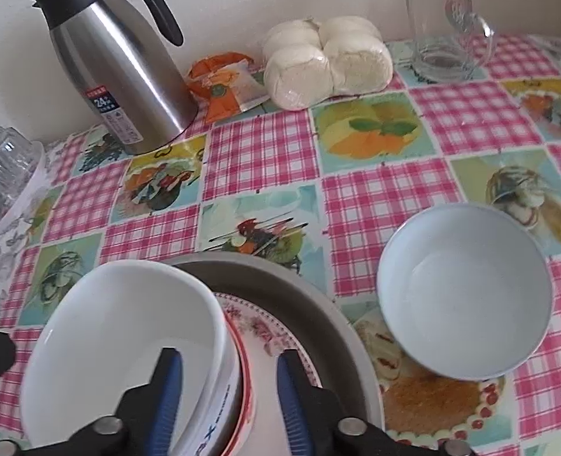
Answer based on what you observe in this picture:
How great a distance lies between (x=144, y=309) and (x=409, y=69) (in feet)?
1.39

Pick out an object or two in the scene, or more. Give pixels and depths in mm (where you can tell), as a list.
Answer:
- orange packet [221, 81]: 418 mm
- glass mug [442, 27]
- steel thermos jug [117, 68]: 360 mm

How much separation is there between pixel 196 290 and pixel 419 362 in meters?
0.12

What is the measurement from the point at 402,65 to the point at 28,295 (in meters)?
0.57

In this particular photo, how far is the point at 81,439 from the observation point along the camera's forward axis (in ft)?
0.20

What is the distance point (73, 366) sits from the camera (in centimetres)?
16.1

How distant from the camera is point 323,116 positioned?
1.274 feet

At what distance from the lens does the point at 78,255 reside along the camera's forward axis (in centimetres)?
37.1

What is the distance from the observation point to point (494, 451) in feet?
0.55

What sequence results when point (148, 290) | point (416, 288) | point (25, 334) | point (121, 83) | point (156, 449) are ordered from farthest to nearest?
1. point (121, 83)
2. point (25, 334)
3. point (416, 288)
4. point (148, 290)
5. point (156, 449)

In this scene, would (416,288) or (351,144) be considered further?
(351,144)

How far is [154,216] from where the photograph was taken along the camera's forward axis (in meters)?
0.37

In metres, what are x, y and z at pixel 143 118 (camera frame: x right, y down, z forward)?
(-0.169, -0.142, 0.416)

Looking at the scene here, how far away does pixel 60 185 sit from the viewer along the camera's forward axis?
48.5cm

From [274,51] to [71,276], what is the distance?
35.1 centimetres

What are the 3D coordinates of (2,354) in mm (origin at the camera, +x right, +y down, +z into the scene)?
(-116, 52, 110)

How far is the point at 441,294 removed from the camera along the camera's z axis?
0.22 metres
